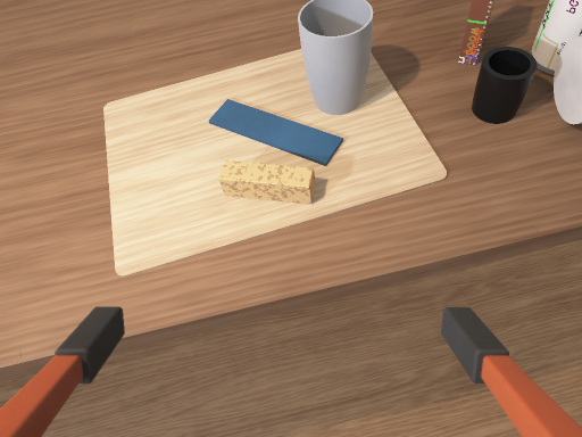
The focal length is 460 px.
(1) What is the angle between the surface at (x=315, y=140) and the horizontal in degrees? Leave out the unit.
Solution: 0
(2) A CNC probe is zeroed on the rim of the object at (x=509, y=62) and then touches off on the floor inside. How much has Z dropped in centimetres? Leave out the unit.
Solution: 5
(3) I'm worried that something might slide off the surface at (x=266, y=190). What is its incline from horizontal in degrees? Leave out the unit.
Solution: 90
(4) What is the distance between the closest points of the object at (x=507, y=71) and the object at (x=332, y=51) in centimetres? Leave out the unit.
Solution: 9
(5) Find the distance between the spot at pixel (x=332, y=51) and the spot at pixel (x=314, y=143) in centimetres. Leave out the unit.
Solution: 8
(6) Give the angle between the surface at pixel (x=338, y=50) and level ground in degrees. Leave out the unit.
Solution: 89
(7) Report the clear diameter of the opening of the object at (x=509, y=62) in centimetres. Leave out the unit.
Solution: 3
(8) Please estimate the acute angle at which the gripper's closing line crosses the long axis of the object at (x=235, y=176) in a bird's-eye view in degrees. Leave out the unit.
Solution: 12
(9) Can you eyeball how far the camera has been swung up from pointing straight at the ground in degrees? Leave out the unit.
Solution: 34
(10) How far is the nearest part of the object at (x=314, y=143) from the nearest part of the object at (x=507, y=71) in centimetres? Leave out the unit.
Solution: 12
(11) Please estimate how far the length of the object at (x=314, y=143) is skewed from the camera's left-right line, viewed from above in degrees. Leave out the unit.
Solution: 30
